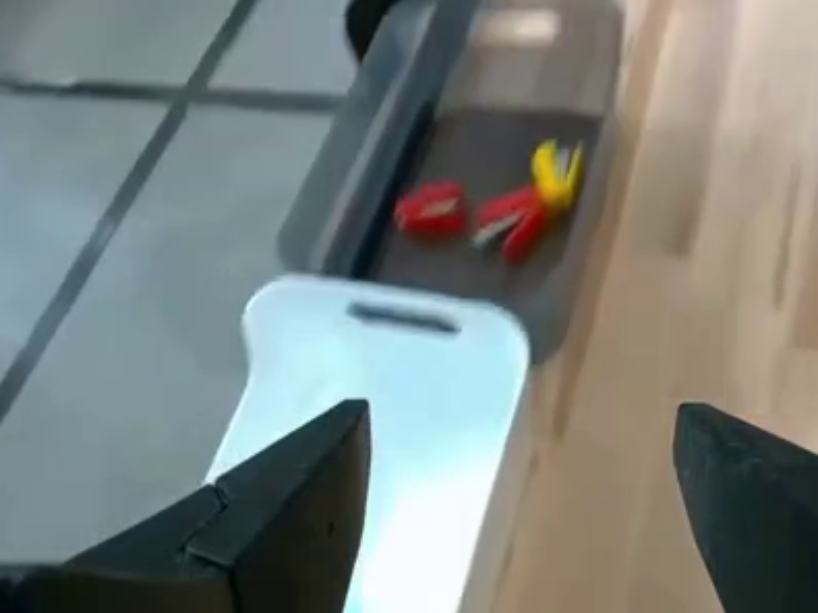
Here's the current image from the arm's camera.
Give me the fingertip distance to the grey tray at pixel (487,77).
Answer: 15.6 inches.
